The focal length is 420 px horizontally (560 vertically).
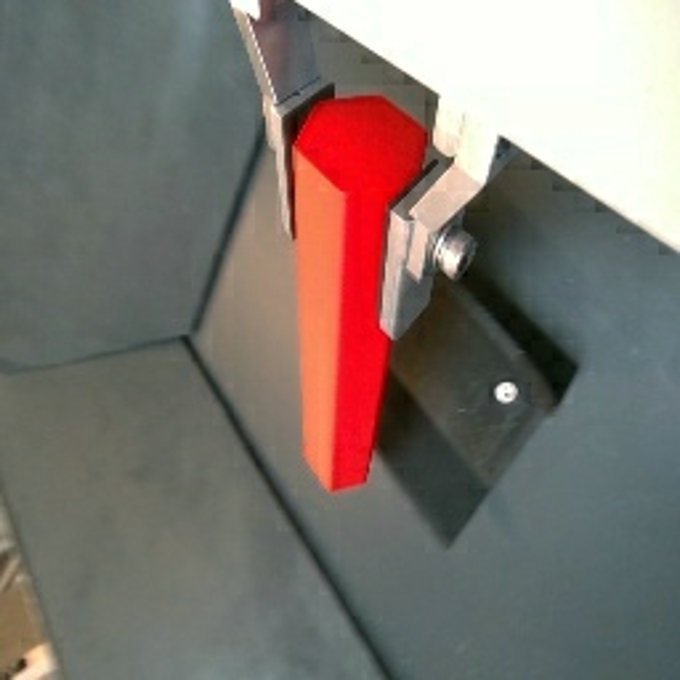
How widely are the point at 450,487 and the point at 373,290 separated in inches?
6.32

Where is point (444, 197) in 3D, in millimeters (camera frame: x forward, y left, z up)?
(105, -28, 27)

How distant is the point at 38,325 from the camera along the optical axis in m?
0.42

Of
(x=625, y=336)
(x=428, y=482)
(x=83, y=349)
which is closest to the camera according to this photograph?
(x=625, y=336)

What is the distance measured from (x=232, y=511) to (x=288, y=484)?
0.05m

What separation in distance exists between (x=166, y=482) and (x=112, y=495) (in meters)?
0.05

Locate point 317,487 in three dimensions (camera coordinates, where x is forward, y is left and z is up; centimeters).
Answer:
(35.4, 1.3, -9.5)

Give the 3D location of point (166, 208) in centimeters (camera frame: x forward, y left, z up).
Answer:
(37.3, 15.1, 8.9)

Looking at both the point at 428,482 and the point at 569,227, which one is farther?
the point at 428,482

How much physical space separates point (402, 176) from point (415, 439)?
0.18 m

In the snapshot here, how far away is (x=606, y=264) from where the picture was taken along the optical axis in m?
0.22

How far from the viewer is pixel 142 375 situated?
0.43 metres

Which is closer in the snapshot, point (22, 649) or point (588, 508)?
point (588, 508)

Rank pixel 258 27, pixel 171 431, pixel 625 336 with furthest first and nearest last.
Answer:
pixel 171 431 > pixel 625 336 > pixel 258 27

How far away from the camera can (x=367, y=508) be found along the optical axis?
325mm

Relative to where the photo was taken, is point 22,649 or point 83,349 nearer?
point 83,349

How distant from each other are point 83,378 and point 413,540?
14.01 inches

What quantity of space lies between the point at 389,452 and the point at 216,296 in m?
0.22

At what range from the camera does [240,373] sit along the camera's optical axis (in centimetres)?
39.8

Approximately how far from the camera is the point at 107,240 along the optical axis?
0.39 meters

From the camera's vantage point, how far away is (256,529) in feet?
1.20

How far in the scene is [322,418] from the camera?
0.640 feet

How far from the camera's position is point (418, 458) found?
26.9 cm
